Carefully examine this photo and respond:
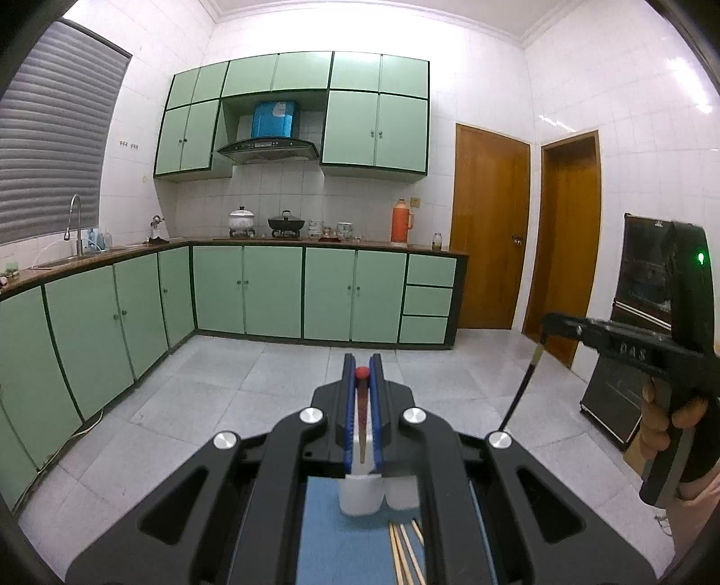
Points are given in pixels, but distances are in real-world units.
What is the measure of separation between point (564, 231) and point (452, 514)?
2956 millimetres

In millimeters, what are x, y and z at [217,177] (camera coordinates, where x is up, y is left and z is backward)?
(1109, 1352, -2167)

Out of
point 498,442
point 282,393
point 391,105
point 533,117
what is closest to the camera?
point 498,442

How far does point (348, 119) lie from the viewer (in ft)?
5.820

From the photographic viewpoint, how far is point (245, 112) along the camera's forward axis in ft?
6.619

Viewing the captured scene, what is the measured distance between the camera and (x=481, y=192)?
94.64 inches

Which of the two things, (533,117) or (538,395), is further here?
(533,117)

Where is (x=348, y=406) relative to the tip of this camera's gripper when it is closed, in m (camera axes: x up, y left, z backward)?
(-0.002, 0.004, 0.044)

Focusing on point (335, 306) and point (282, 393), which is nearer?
point (282, 393)

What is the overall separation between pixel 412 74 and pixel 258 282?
2.077 metres

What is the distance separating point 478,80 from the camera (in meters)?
2.081

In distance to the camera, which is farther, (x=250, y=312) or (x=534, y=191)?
(x=534, y=191)

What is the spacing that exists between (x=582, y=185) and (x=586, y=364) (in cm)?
156.7

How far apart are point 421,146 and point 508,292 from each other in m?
1.775

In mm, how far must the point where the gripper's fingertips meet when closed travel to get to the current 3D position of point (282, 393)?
1496

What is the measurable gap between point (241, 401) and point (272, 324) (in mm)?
822

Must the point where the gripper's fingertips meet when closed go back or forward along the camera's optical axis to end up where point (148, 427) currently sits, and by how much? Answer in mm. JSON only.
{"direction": "forward", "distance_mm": 802}

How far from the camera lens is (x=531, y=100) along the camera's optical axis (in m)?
2.123

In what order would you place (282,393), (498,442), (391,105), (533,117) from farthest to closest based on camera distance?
(533,117), (391,105), (282,393), (498,442)

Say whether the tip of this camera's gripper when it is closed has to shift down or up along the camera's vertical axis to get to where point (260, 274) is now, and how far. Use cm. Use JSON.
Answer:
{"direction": "up", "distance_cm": 19.4}

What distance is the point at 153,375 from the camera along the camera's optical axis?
4.440 feet

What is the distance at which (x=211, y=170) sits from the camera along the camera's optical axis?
74.00 inches

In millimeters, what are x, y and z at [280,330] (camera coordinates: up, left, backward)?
(-268, 634, -2085)

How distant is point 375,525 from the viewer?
31.9 cm

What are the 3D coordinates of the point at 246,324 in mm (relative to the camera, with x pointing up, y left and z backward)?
(-231, 915, -2062)

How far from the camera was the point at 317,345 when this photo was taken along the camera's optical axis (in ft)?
6.948

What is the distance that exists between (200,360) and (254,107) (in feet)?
7.087
